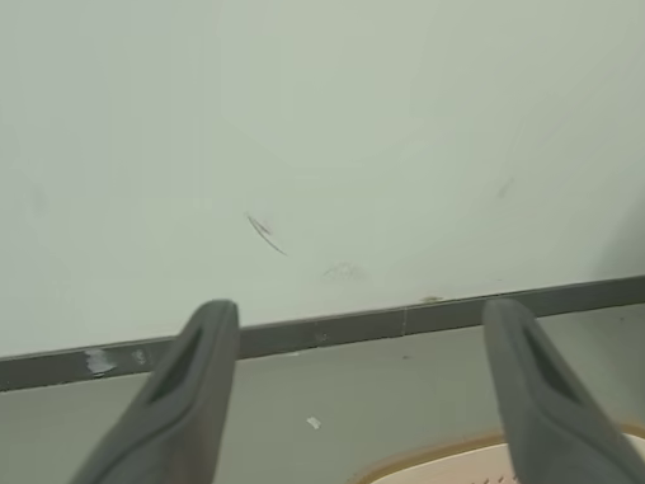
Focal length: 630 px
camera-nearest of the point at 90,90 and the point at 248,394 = point at 90,90
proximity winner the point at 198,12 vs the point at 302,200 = point at 198,12
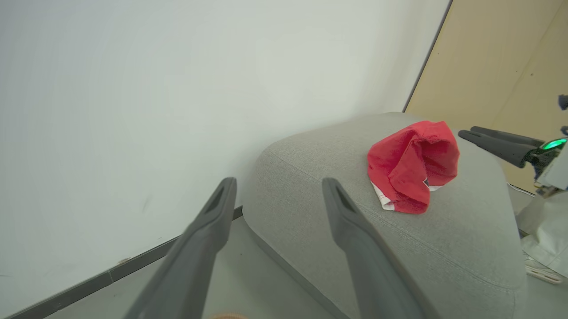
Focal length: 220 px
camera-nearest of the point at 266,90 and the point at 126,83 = point at 126,83
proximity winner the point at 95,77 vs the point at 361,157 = point at 95,77
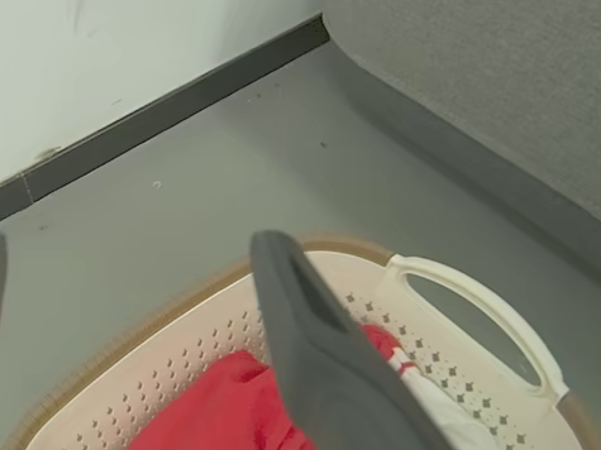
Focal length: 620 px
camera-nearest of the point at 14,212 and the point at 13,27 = point at 13,27
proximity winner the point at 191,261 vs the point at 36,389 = point at 36,389
